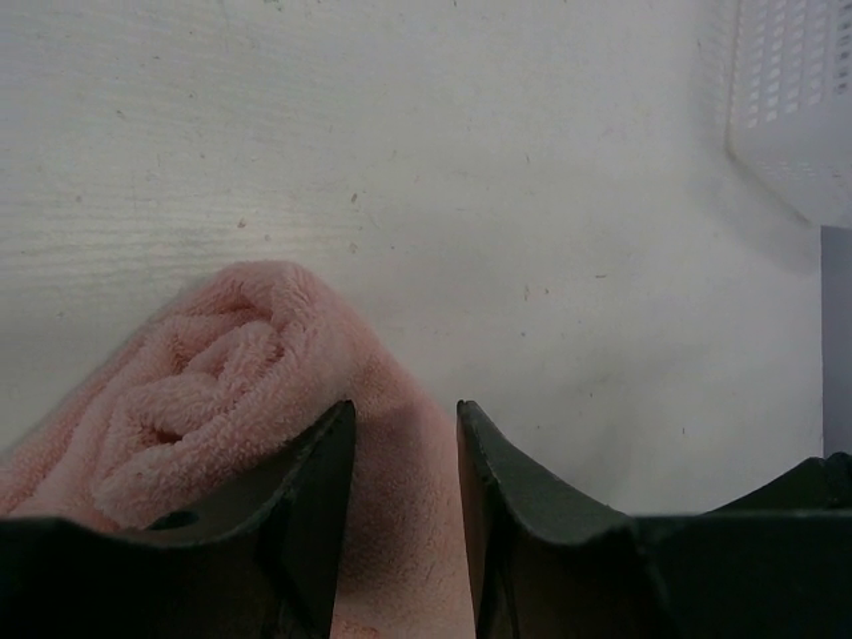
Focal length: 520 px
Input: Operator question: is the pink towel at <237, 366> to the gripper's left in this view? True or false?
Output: True
